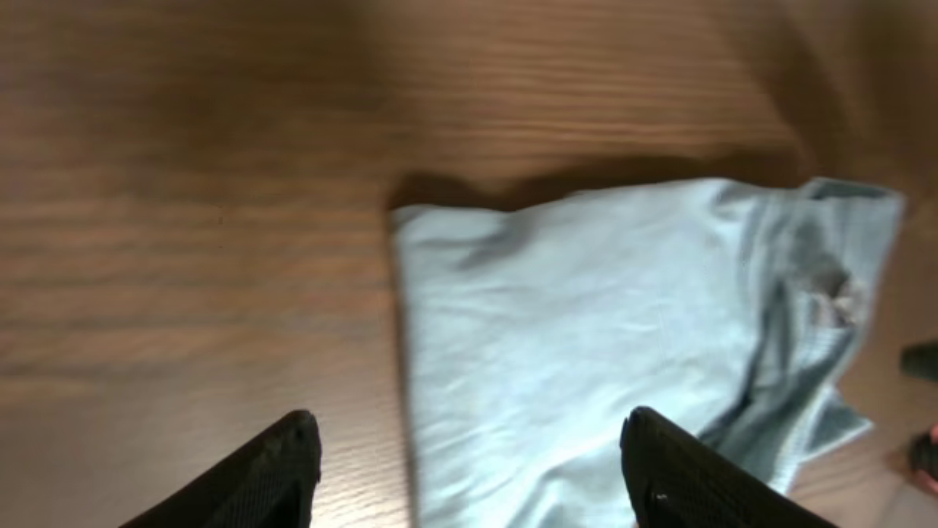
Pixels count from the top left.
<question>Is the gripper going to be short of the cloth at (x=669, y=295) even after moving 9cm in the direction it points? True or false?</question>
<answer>true</answer>
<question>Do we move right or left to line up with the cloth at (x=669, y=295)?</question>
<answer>right</answer>
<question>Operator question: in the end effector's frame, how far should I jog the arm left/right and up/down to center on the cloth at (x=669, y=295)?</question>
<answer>right by 10.9cm / down by 5.9cm</answer>
